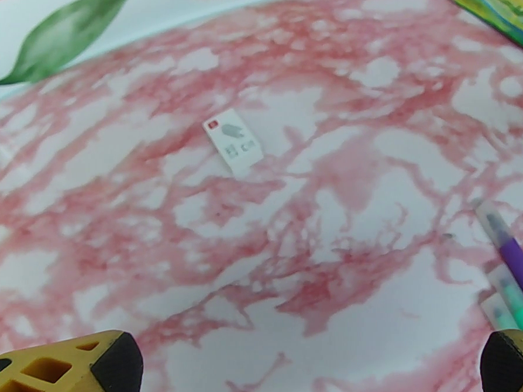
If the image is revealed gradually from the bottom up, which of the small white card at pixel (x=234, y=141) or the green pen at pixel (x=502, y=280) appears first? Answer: the green pen
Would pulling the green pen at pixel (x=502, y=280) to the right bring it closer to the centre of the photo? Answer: no
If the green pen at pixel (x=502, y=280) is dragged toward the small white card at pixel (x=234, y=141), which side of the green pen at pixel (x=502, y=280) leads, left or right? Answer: left
